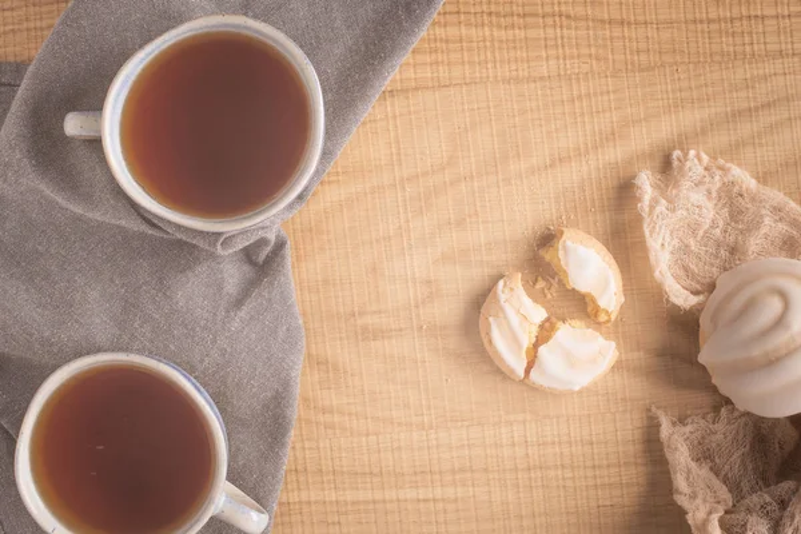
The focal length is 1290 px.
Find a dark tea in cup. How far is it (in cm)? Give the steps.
Pixel: (216, 124)
Opposite edges: (135, 179), (295, 70)
Size in pixels = sqrt((295 - 135)^2 + (179 - 70)^2) = 194 px
True size: about 8.6 cm
Depth = focal length * true size / size in pixels = 1290 * 8.6 / 194 = 57.2 cm
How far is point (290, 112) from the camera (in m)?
0.57
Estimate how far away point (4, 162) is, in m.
0.61
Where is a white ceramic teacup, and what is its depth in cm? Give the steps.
Pixel: (123, 87)
Opposite edges: (70, 135), (321, 106)
Size in pixels = sqrt((321 - 70)^2 + (135 - 106)^2) = 253 px
True size: about 11.1 cm
Depth = focal length * true size / size in pixels = 1290 * 11.1 / 253 = 56.6 cm
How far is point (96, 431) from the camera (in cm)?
58.8
